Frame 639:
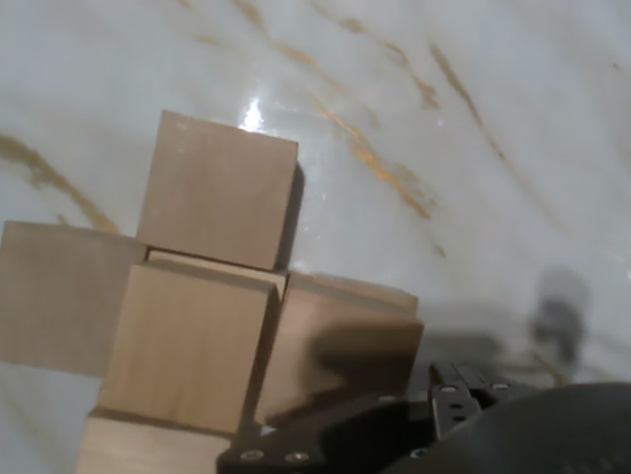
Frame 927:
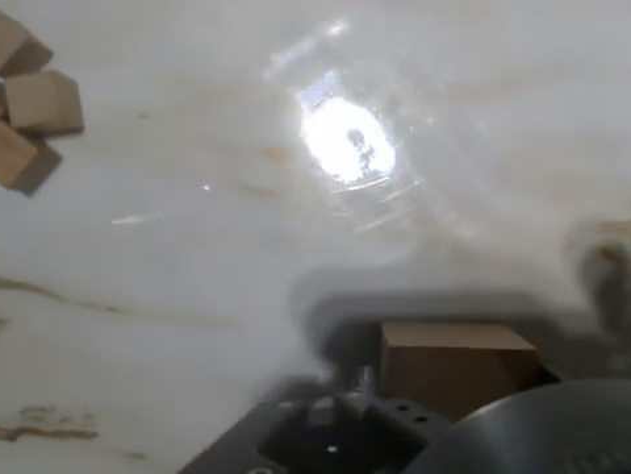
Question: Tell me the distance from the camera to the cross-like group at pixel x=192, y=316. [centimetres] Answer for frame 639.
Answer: The camera is 21.2 centimeters from the cross-like group at pixel x=192, y=316.

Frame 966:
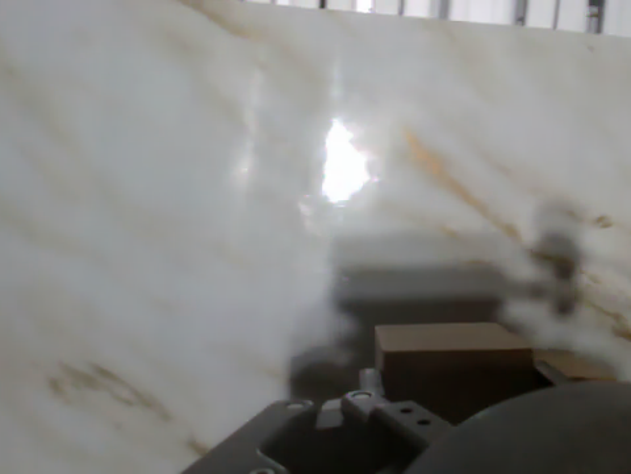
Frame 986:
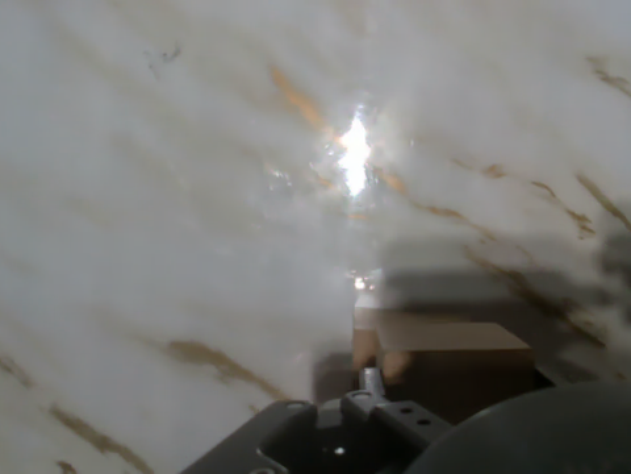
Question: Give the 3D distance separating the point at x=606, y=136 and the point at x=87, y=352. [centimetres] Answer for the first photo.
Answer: About 28.4 centimeters.

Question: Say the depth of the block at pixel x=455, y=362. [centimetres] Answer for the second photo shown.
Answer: It's roughly 18.7 centimeters from the lens.

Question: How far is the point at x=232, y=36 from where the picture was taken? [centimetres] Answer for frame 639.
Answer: That's 31.7 centimeters.

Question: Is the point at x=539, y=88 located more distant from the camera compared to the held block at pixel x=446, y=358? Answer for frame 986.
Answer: Yes.

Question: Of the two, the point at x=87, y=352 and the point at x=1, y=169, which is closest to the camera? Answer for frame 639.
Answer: I'd say the point at x=87, y=352.

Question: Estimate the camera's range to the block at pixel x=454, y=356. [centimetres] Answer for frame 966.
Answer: Roughly 18.0 centimeters.

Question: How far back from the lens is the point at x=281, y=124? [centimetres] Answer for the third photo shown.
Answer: 34.8 centimeters.

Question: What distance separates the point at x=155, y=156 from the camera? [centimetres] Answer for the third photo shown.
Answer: Close to 35.2 centimeters.

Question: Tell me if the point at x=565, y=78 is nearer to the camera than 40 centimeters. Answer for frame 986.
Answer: Yes.

